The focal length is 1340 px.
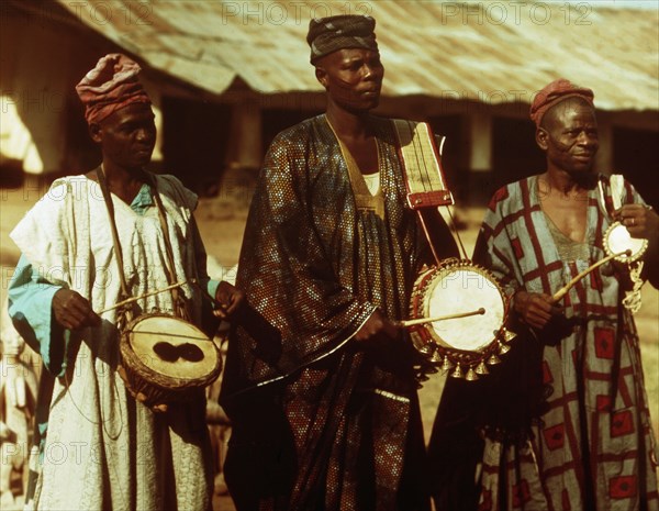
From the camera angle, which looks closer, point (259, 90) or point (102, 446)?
point (102, 446)

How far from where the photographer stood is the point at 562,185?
586cm

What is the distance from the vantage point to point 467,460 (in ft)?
19.7

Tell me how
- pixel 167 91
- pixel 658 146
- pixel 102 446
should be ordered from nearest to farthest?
pixel 102 446
pixel 167 91
pixel 658 146

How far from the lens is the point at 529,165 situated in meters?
10.9

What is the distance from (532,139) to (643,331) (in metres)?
2.41

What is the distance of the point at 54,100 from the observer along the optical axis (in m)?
8.15

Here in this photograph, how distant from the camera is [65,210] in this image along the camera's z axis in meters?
4.98

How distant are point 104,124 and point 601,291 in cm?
224

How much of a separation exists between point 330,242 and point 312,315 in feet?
0.99

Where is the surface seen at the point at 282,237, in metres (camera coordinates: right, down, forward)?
(-0.18, -0.07, 5.25)

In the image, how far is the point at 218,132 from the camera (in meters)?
9.44

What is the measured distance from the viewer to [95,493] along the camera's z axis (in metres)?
4.87

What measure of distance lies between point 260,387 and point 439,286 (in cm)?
82

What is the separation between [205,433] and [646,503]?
1988 millimetres

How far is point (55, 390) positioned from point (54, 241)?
56 cm

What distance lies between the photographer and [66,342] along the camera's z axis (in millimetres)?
4926

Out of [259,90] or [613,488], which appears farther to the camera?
[259,90]

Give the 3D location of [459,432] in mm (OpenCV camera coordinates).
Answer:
(586, 797, 6016)

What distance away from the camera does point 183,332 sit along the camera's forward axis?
4938 millimetres

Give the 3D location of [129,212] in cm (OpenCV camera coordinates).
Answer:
(-76, -16, 507)

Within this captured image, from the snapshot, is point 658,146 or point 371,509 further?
point 658,146

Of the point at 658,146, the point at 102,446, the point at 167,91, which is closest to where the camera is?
the point at 102,446
